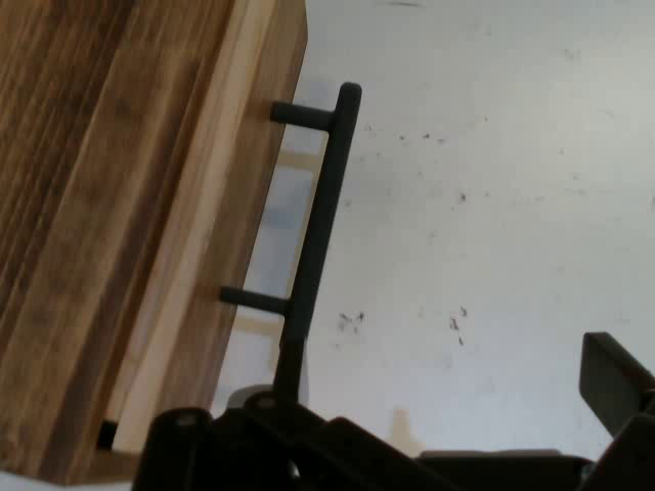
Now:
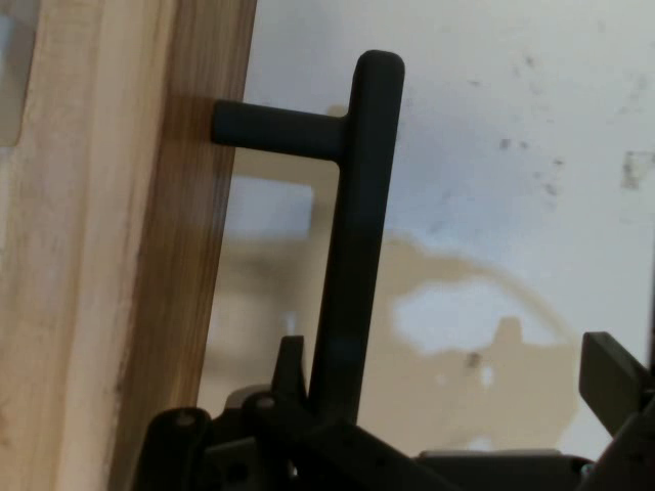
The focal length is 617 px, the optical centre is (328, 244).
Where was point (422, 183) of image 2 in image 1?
out of view
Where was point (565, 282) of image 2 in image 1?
out of view
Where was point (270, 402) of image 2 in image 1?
on the gripper
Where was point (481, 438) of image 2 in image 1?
out of view
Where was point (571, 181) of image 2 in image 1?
out of view
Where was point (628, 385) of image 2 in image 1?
on the gripper
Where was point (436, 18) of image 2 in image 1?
out of view
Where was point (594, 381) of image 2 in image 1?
on the gripper
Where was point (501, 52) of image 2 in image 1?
out of view
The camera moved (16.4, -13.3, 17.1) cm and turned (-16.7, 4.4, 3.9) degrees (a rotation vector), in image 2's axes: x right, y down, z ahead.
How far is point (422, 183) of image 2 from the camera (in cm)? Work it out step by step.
Same point in image 1: out of view, so can't triangulate
Depth ~ 25.4 cm
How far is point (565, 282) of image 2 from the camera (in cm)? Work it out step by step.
Same point in image 1: out of view, so can't triangulate
Depth ~ 25.2 cm
